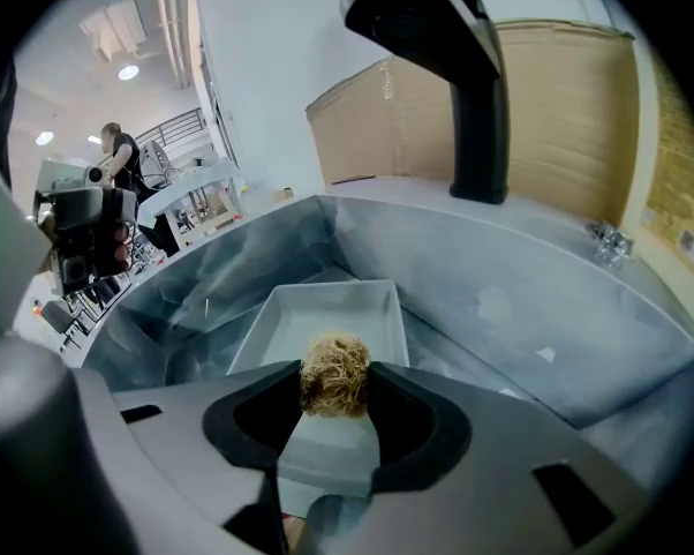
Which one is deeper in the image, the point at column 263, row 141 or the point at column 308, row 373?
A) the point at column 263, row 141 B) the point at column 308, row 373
A
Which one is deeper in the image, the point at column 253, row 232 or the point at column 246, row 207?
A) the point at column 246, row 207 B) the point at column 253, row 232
A
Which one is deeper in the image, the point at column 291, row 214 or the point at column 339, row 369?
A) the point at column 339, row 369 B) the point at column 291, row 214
B
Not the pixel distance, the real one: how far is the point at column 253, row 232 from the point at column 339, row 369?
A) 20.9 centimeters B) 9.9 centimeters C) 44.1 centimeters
A
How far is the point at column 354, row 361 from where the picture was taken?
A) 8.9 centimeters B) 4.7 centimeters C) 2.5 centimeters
A
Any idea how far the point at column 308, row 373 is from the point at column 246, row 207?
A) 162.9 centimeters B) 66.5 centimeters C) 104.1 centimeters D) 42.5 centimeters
C
